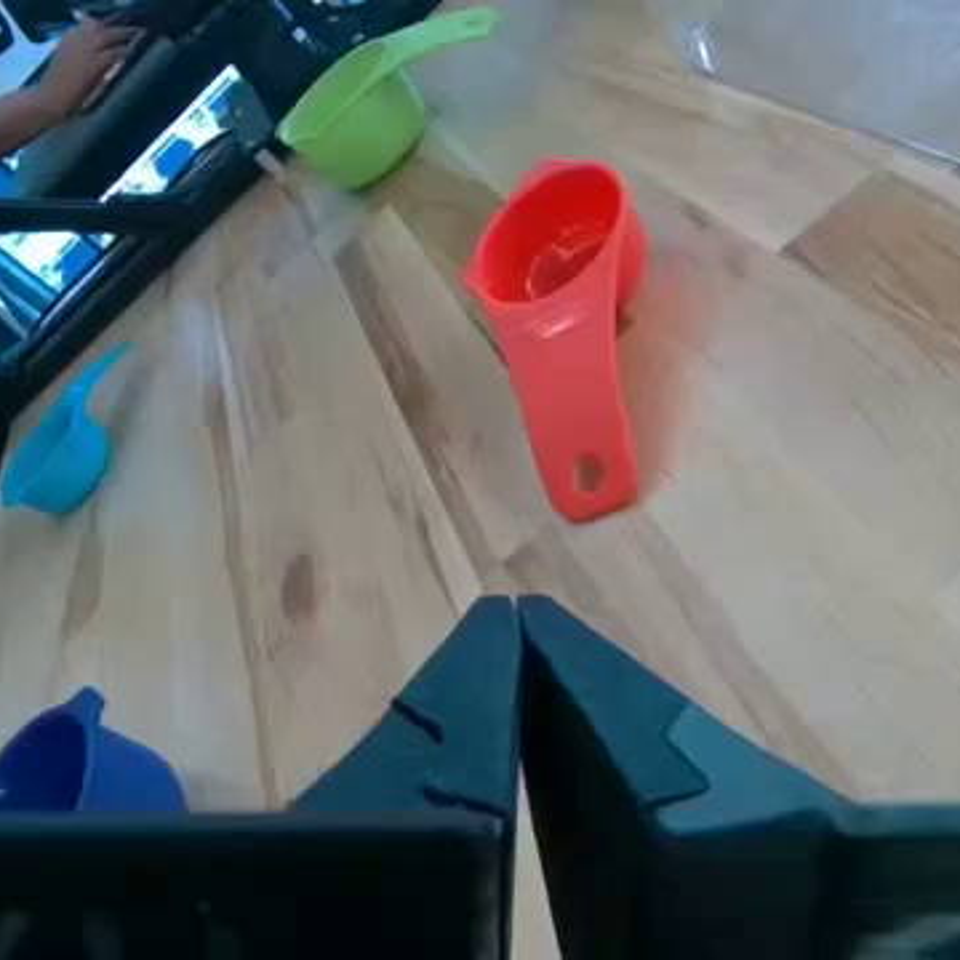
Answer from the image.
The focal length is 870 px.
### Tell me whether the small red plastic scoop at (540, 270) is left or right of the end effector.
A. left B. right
B

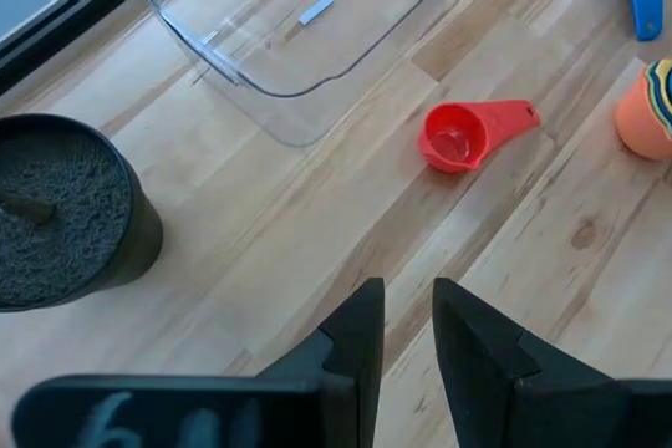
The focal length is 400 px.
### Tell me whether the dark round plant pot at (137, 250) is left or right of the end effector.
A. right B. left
B

